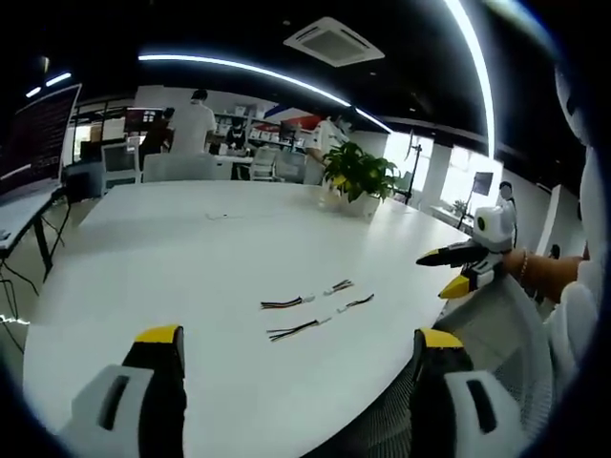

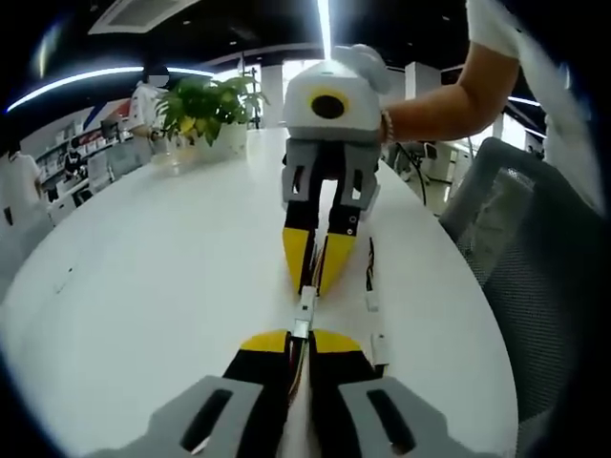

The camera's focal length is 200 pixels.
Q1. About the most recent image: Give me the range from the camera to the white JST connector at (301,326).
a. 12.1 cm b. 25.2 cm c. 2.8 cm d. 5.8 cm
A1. a

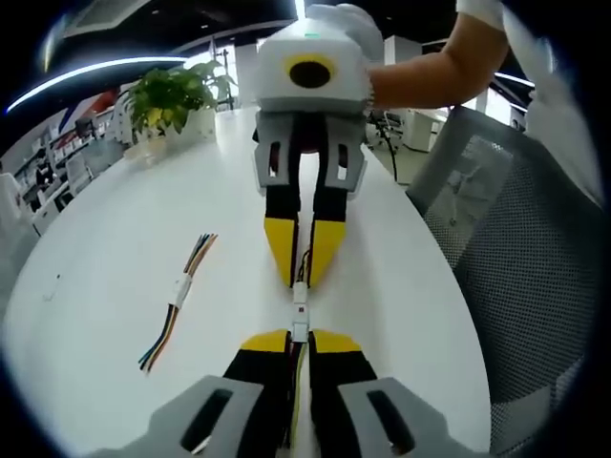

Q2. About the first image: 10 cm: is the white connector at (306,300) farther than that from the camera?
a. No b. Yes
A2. b

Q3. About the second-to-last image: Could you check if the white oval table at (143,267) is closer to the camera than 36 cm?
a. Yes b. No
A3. a

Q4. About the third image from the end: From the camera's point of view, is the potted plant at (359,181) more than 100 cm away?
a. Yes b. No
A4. b

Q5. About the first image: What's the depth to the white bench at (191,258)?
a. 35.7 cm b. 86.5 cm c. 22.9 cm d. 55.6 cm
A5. a

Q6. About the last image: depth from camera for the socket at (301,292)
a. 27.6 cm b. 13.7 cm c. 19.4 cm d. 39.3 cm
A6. b

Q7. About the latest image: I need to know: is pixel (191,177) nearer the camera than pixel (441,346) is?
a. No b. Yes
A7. a

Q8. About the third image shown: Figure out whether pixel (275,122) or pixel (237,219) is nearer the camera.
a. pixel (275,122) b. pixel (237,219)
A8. a

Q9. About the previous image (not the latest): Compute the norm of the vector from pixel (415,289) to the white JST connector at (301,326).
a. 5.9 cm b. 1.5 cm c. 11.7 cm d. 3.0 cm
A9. c

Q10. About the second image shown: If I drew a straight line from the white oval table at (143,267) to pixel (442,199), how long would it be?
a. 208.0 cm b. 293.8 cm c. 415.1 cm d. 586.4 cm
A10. b

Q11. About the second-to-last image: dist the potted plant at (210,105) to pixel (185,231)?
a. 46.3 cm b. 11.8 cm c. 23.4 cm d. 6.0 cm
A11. a

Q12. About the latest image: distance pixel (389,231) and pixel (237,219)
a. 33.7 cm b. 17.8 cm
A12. b

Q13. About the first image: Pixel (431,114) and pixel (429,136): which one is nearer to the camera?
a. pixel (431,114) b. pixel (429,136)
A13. a

